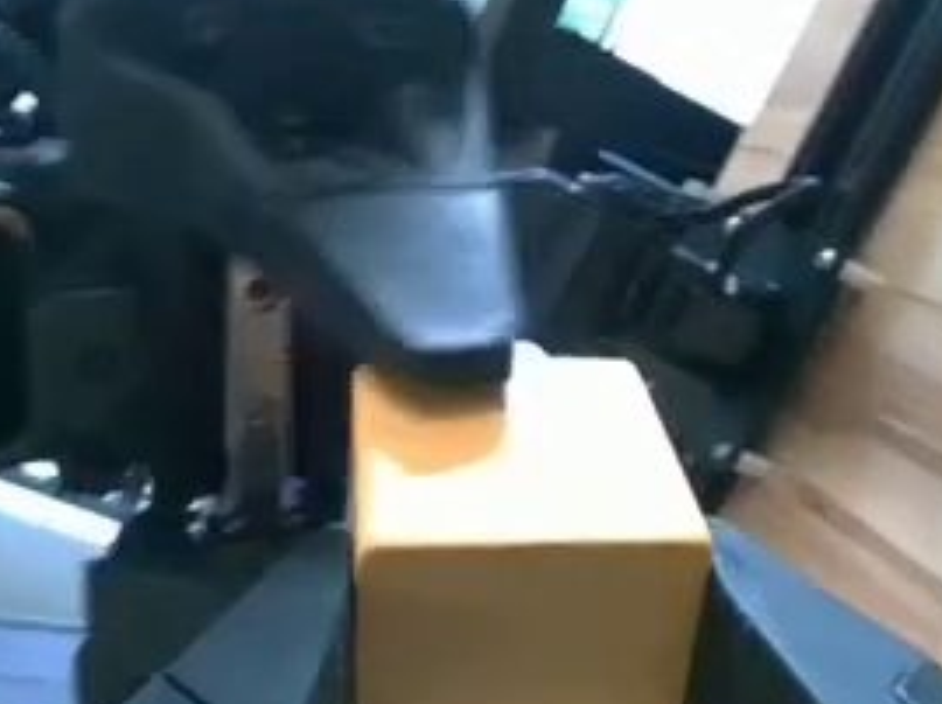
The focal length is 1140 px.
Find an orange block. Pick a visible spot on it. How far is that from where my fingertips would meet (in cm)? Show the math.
Where the fingertips would meet: at (507, 577), depth ≈ 10.9 cm
Orange block: at (527, 516), depth ≈ 9.5 cm
Forward = object depth - fingertip depth = 9.5 - 10.9 = -1.4 cm
Right of the fingertips ≈ 0.0 cm
Down from the fingertips ≈ -0.7 cm
Total distance = sqrt(forward^2 + right^2 + down^2) = sqrt((-1.4)^2 + 0.0^2 + (-0.7)^2) = 1.6 cm
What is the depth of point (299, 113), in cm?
16.1
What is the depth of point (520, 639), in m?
0.096
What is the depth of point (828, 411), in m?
0.551
